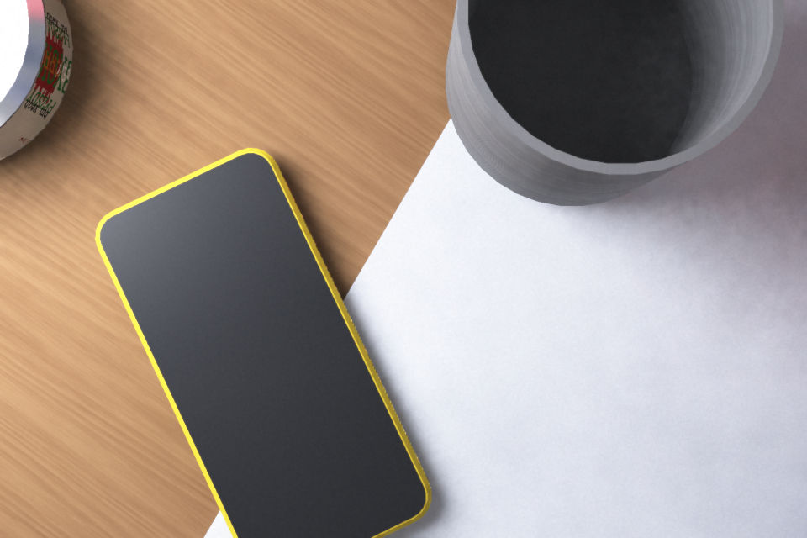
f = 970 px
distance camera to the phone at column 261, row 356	34 centimeters.
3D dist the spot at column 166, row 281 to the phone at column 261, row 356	4 centimeters.
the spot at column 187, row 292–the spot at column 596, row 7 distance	18 centimeters.
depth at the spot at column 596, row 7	35 centimeters.
